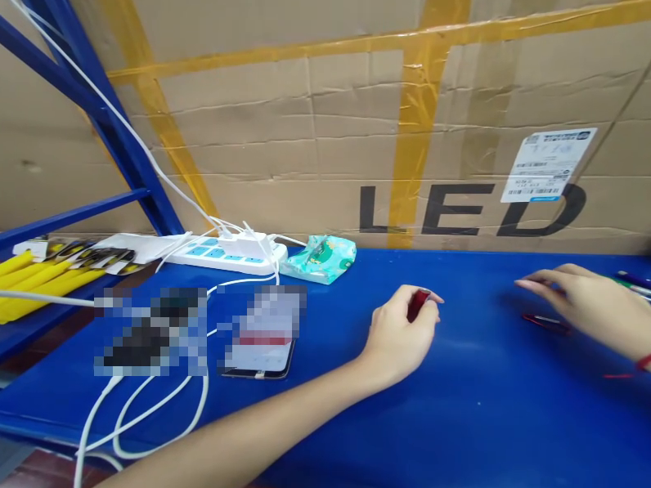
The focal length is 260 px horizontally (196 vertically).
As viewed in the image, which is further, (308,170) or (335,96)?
(308,170)

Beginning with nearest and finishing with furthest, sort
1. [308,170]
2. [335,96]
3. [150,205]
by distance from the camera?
[335,96] < [308,170] < [150,205]

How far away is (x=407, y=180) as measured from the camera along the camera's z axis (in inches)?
16.40

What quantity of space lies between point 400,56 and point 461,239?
0.37m

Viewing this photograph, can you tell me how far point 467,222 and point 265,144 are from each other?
0.38m

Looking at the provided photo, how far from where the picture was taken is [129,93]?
35.6 cm

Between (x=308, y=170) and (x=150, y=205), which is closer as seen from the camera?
(x=308, y=170)

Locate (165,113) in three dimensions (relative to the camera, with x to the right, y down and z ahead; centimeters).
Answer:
(-24.4, -26.5, 36.9)

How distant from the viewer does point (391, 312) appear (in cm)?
26.3

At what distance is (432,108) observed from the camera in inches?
13.20

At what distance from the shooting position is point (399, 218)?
0.47 m

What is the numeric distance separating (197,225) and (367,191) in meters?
0.36

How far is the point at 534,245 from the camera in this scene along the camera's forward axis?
0.47 meters

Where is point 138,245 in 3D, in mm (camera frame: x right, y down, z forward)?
(-379, 3, 500)

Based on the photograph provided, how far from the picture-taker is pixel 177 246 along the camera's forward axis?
46.9 centimetres

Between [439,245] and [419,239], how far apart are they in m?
0.04

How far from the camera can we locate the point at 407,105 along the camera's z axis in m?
0.34

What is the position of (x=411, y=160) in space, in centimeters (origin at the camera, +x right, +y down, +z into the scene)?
(12.9, -16.6, 39.1)

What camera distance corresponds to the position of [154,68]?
0.34 m

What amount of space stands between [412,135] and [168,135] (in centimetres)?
37.9

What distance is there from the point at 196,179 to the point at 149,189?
8.9 cm

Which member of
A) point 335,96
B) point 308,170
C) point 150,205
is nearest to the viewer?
point 335,96

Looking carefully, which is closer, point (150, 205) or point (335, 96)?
point (335, 96)
